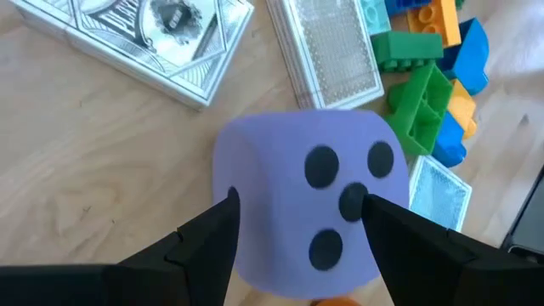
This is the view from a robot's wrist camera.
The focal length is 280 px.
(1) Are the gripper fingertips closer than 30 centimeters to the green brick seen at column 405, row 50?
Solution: Yes
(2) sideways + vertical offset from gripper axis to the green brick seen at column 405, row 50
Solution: Right 8.7 centimeters, up 6.0 centimeters
